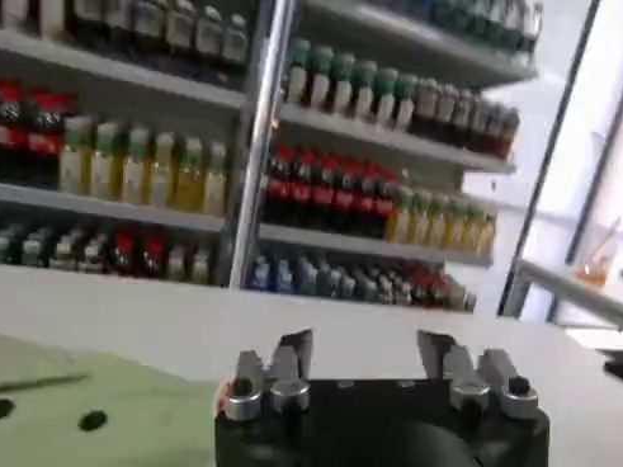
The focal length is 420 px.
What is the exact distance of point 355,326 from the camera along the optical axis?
53.3cm

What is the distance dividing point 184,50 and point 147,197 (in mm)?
415

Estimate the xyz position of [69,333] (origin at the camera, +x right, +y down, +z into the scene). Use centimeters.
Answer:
(-21.9, 9.0, 39.3)

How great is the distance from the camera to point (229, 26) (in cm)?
118.4

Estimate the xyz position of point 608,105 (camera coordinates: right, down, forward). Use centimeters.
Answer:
(188.2, -80.9, 251.0)

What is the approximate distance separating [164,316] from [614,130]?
3062 mm

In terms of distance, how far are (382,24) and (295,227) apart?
2.237ft

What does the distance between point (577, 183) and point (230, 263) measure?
245.6cm

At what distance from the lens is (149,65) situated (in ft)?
3.791

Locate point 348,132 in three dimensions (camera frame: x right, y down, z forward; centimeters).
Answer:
(11.8, -31.5, 130.9)

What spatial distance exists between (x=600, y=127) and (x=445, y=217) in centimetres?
185.6

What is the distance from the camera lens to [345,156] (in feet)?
5.213

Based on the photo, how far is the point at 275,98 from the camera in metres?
1.129

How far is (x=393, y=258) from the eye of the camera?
165.5 centimetres

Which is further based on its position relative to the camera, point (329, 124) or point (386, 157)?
point (386, 157)

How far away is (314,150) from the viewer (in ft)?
4.991

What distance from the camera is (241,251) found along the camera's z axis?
1.183 m

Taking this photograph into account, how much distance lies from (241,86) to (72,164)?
0.492m

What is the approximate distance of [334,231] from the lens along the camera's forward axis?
53.52 inches

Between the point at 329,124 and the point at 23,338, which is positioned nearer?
the point at 23,338

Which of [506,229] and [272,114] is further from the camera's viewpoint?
[506,229]

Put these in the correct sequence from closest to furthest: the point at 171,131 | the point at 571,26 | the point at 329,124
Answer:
the point at 329,124 → the point at 171,131 → the point at 571,26

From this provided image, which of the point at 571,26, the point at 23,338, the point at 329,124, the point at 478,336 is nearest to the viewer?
the point at 23,338
